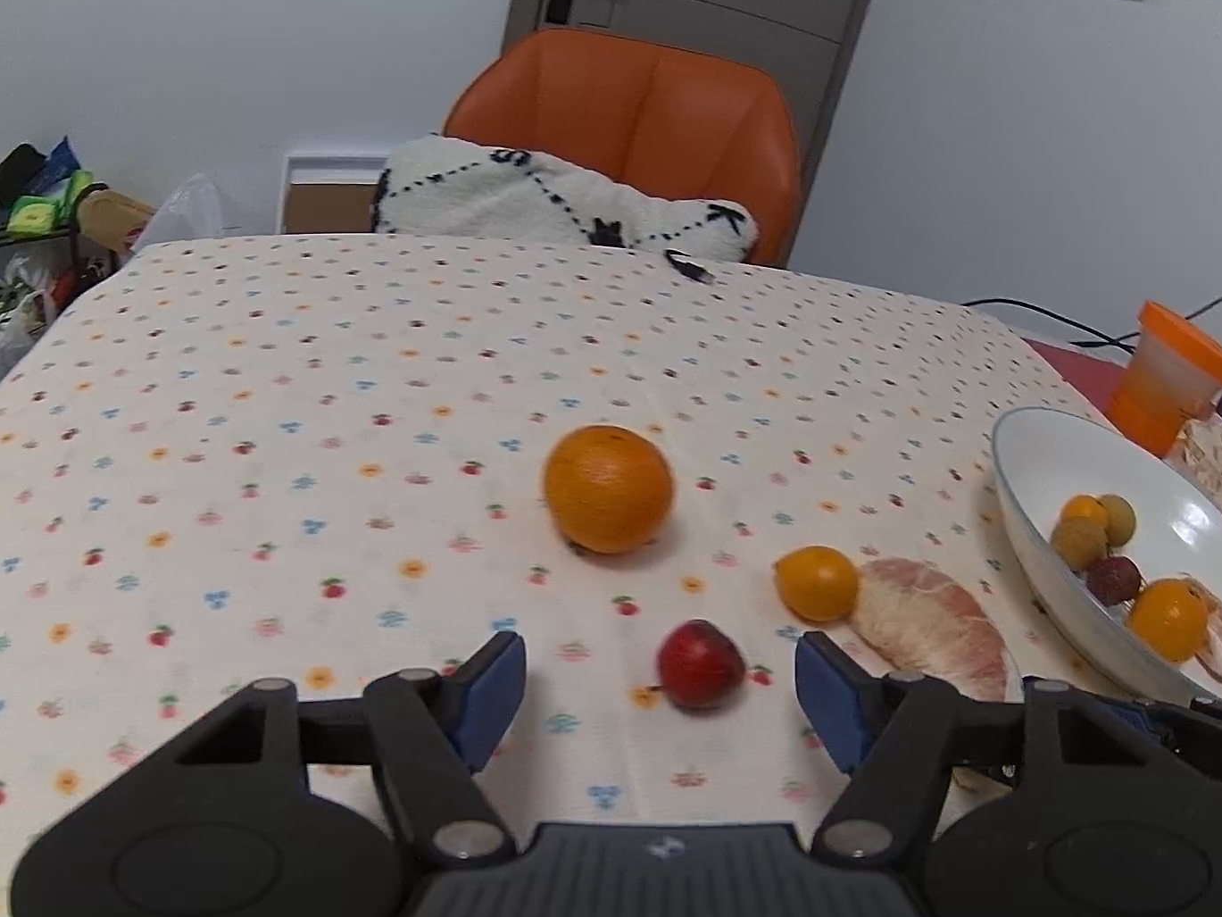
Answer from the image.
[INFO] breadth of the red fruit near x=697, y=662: 0.022 metres
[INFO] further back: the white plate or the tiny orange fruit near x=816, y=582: the white plate
